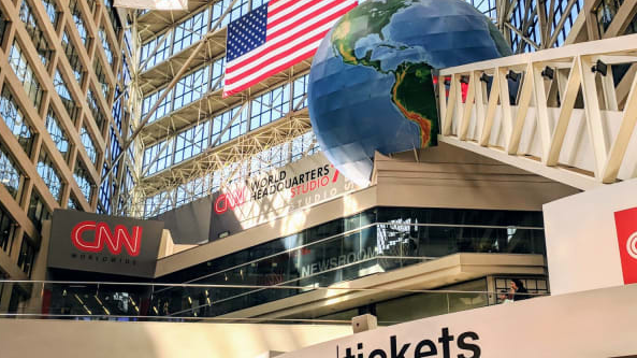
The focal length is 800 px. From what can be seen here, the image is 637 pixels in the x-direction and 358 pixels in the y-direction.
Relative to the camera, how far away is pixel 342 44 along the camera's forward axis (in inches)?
885

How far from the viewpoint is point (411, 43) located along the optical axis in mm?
21243

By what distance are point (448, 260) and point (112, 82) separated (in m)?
39.0

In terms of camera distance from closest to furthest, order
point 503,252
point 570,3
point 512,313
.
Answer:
point 512,313 < point 503,252 < point 570,3

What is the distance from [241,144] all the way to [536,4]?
85.6ft

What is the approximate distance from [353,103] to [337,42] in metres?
2.01

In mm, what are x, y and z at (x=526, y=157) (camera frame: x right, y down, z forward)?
(4373, -447, 16563)

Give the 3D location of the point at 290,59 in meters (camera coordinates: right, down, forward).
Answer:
(-1.12, -4.85, 32.49)

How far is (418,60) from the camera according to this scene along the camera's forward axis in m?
21.1

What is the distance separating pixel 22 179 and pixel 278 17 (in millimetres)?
14957

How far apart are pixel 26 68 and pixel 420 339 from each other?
110 ft

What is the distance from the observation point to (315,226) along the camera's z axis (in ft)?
85.8

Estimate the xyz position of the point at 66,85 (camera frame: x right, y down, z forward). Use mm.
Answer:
(-13773, -5145, 44622)

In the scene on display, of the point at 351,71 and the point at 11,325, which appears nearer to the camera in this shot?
the point at 11,325

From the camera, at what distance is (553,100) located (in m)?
36.4

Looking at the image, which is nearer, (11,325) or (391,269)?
(11,325)

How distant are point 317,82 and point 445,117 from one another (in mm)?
4177

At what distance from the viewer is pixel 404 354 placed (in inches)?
358

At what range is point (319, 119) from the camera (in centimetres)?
2313

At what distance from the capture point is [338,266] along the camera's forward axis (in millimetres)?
23894

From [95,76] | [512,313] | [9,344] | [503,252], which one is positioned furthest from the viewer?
[95,76]

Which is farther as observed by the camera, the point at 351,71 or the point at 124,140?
the point at 124,140

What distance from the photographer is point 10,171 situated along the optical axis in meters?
37.2
